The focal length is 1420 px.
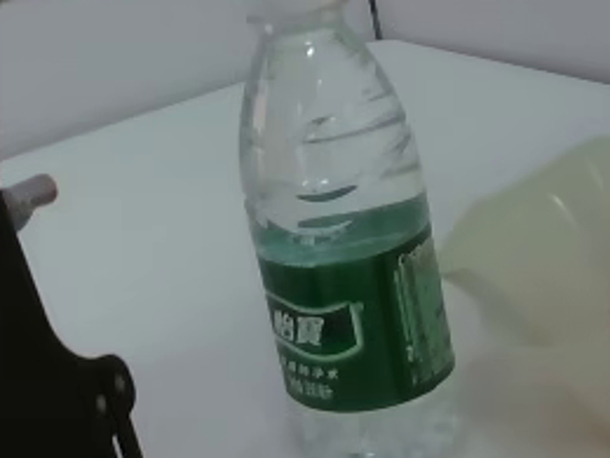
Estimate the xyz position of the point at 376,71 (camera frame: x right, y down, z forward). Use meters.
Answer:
(0.023, -0.050, 0.457)

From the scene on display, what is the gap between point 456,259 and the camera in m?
0.514

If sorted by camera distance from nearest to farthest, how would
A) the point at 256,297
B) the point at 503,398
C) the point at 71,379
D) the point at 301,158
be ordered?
the point at 71,379, the point at 301,158, the point at 503,398, the point at 256,297

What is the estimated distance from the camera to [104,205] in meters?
0.821

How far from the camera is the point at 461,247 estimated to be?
1.706ft

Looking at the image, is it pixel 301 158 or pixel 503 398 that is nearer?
pixel 301 158

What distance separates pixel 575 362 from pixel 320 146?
10.0 cm

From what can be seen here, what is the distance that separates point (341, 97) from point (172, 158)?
0.453 meters

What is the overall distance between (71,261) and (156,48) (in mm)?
300

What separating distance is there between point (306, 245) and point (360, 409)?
58 mm

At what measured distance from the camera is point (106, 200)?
82.9 centimetres

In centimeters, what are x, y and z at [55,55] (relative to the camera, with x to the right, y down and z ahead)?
(-17.2, -12.0, 96.8)

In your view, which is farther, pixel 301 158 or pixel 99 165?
pixel 99 165

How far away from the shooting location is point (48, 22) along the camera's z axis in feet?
3.146

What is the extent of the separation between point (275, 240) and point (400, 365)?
56 millimetres

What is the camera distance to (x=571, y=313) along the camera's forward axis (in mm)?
538

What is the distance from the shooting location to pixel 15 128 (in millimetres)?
967

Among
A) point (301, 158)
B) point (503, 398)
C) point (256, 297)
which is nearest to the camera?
point (301, 158)

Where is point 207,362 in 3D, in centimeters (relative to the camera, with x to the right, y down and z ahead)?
(-4.1, 5.6, 59.5)

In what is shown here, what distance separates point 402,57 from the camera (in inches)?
40.05

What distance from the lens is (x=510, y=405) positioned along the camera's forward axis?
51.5 cm

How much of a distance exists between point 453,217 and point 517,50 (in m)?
0.274

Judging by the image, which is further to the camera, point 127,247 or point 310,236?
point 127,247
